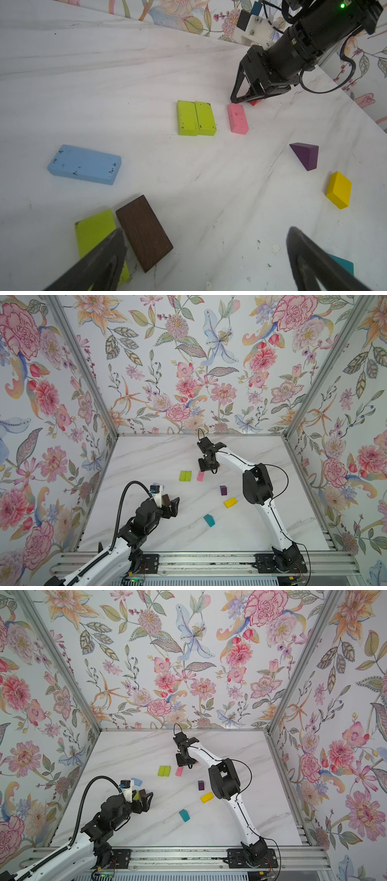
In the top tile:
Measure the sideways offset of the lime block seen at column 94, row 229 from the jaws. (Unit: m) 0.099 left
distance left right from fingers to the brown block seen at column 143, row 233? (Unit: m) 0.059 left
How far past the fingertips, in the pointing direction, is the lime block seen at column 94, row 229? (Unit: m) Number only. 0.040
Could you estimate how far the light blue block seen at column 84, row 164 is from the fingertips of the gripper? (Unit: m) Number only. 0.157
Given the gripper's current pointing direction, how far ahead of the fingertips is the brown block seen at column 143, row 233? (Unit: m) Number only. 0.045
